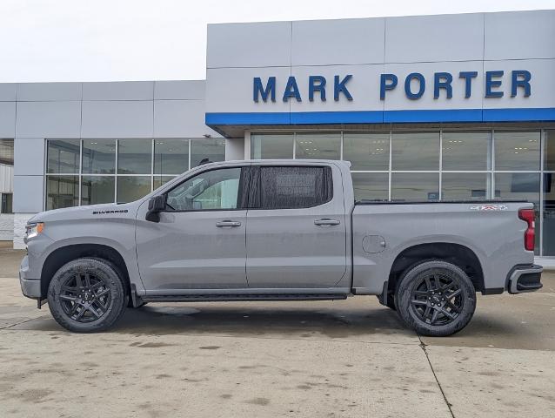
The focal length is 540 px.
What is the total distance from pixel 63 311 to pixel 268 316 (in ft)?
8.80

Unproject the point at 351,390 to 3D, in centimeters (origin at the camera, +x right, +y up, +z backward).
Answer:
(60, -146, -436)

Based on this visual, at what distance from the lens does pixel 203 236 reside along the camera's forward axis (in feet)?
20.4

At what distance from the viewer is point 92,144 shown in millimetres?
19281

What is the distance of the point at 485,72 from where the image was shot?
1366 cm

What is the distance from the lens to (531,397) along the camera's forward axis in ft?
14.0

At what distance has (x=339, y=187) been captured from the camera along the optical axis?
639 centimetres

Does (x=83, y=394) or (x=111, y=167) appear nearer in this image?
(x=83, y=394)

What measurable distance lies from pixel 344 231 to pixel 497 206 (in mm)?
1763

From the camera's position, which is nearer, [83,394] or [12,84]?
[83,394]

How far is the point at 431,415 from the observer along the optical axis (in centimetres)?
384

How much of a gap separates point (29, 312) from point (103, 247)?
2.45 metres

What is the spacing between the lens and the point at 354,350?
5.62 m

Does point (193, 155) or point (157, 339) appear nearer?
point (157, 339)

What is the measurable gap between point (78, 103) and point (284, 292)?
1521cm

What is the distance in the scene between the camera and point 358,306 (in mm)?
8484

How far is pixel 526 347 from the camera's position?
5.91m

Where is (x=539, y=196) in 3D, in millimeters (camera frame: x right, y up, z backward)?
(7214, 347, -14875)

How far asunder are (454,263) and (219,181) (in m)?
2.97

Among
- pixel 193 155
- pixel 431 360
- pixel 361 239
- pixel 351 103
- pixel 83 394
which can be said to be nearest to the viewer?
pixel 83 394

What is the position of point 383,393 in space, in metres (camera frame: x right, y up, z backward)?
(0.84, -1.46, -4.30)

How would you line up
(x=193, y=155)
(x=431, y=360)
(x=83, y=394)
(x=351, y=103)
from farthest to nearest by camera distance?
(x=193, y=155) → (x=351, y=103) → (x=431, y=360) → (x=83, y=394)

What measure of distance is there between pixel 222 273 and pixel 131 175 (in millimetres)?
13792
